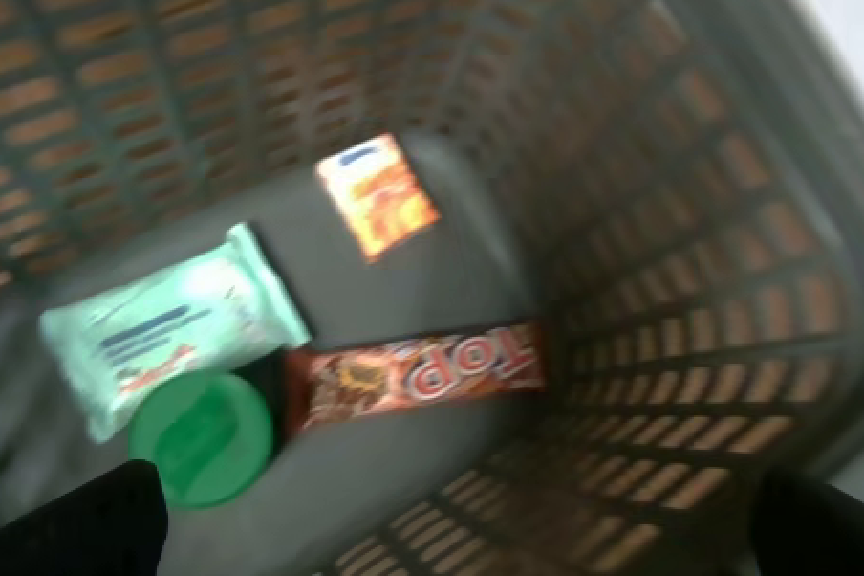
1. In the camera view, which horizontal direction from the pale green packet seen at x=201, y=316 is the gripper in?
right
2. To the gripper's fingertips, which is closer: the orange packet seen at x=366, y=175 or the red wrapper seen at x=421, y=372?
the red wrapper
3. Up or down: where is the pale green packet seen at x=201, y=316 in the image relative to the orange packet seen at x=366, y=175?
down
